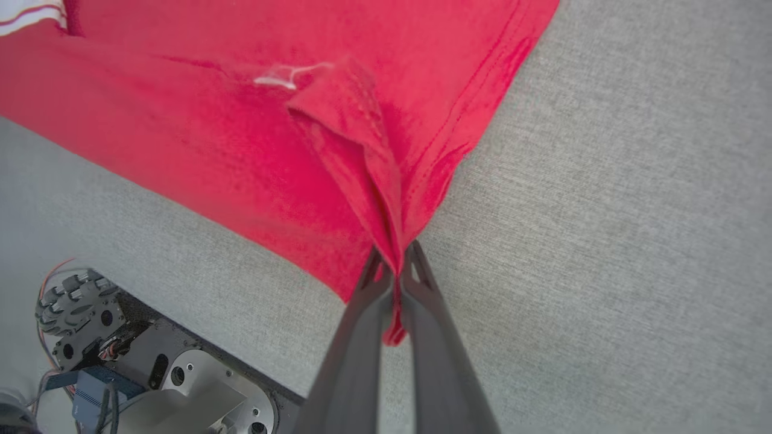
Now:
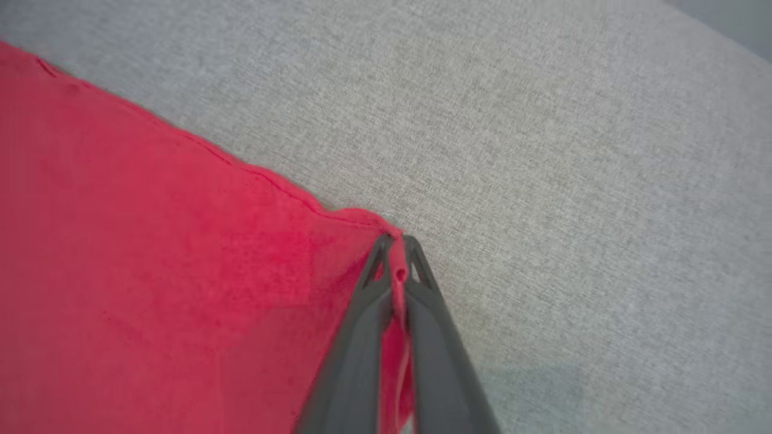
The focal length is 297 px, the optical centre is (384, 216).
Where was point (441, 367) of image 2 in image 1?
on the gripper
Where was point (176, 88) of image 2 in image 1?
out of view
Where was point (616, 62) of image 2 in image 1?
out of view
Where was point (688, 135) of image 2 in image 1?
out of view
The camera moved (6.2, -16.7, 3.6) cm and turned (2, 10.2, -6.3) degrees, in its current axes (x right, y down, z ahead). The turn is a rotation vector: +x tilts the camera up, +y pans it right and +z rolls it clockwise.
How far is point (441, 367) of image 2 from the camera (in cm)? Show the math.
Same point in image 1: it moves with the camera, so can't triangulate
Depth by eye ≈ 6.0 cm
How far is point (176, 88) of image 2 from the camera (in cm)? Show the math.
Same point in image 1: out of view, so can't triangulate
Depth by eye ≈ 13.3 cm
